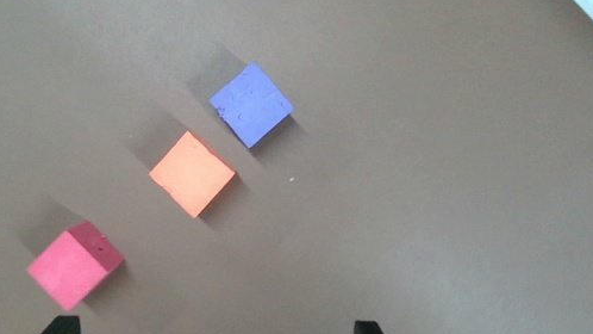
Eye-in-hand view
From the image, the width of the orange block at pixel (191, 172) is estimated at 62 millimetres.
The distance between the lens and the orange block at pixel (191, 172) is 453 millimetres.
